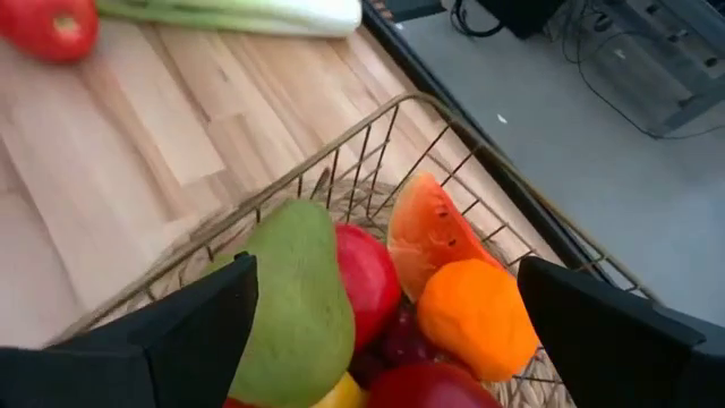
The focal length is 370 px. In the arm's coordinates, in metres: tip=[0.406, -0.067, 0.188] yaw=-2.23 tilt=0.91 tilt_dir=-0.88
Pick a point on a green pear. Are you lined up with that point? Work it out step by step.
Green pear: pixel (300, 296)
Going straight down, the gripper lands at: (344, 318)
Gap right in the picture ~ -0.021 m
Gap up in the picture ~ 0.005 m
Picture right, in the arm's axes = (cos(yaw), sin(yaw)) = (cos(-2.23), sin(-2.23)) = (-0.612, -0.790)
Picture up, in the arm's axes = (-sin(yaw), cos(yaw)) = (0.790, -0.612)
Move = gap right * picture right + gap up * picture up = -0.021 * (-0.612, -0.790) + 0.005 * (0.790, -0.612) = (0.017, 0.014) m
Goal = tip + move = (0.406, -0.067) + (0.017, 0.014) = (0.423, -0.053) m
Length of the move = sqrt(0.017**2 + 0.014**2) = 0.022 m
Lined up (within 0.02 m)? 0.022 >= 0.02, so no
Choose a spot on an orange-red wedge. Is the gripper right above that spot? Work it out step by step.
Orange-red wedge: pixel (431, 231)
Going straight down, the gripper lands at: (344, 318)
Gap right in the picture ~ 0.072 m
Gap up in the picture ~ 0.075 m
Picture right, in the arm's axes = (cos(yaw), sin(yaw)) = (cos(-2.23), sin(-2.23)) = (-0.612, -0.790)
Picture up, in the arm's axes = (-sin(yaw), cos(yaw)) = (0.790, -0.612)
Move = gap right * picture right + gap up * picture up = 0.072 * (-0.612, -0.790) + 0.075 * (0.790, -0.612) = (0.015, -0.103) m
Goal = tip + move = (0.406, -0.067) + (0.015, -0.103) = (0.421, -0.170) m
Length of the move = sqrt(0.015**2 + (-0.103)**2) = 0.104 m
Lined up (within 0.02 m)? 0.104 >= 0.02, so no
